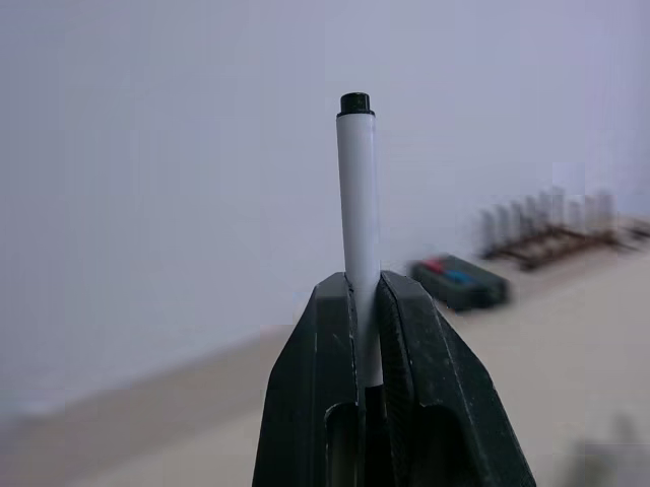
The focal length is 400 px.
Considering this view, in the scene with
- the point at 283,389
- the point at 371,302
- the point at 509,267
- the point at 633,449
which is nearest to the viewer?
the point at 283,389

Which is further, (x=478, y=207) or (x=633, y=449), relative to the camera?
(x=478, y=207)

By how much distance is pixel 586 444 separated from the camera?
322 mm

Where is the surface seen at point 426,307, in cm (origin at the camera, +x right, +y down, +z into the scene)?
(1.9, 1.2, 7.8)

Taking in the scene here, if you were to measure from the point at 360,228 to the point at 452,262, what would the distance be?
0.653m

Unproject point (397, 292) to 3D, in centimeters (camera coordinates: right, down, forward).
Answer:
(1.5, 0.9, 8.2)

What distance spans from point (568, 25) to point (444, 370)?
37.73 inches

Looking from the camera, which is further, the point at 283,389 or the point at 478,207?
the point at 478,207

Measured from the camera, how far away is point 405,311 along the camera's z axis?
0.076m

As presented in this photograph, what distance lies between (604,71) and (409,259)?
580mm

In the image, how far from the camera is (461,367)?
6.5cm

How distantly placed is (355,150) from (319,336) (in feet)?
0.141

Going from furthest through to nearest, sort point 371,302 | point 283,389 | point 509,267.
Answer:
1. point 509,267
2. point 371,302
3. point 283,389

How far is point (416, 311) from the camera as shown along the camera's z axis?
0.076 meters

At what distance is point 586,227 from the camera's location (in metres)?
0.879

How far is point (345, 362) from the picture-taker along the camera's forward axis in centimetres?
6.5

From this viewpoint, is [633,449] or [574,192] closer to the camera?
[633,449]

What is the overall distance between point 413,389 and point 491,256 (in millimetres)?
812

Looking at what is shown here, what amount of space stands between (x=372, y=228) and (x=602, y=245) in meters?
0.849

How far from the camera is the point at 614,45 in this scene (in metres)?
0.822

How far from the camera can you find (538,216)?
0.856 meters

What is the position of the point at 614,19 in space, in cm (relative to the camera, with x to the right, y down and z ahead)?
(58.9, -46.6, 81.1)

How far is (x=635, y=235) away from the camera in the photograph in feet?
2.546
